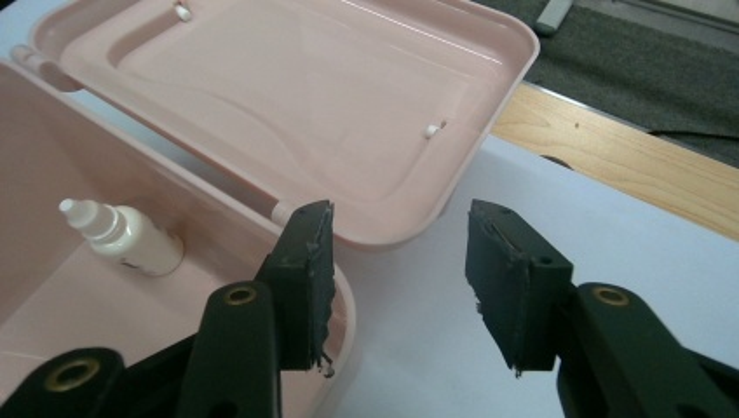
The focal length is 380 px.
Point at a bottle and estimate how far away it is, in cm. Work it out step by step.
Position in the image: (131, 235)
Edges: (110, 260), (130, 208)
Size in pixels = √((130 - 110)² + (260 - 208)²) = 56 px
True size ≈ 3.0 cm
Depth = focal length × true size / size in pixels = 380 × 3.0 / 56 = 20.4 cm
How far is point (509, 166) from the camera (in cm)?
27.6
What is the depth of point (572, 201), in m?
0.263
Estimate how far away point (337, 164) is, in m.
0.174
